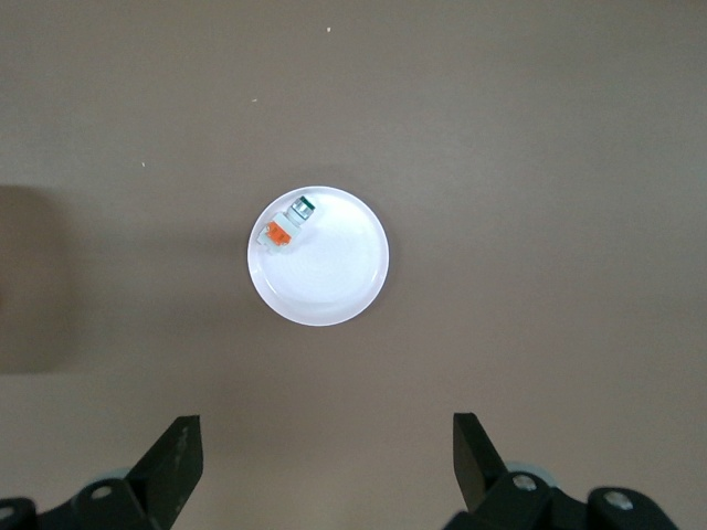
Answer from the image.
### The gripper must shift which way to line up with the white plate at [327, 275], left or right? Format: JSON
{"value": "left"}

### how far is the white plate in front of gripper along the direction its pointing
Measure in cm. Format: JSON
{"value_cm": 41.7}

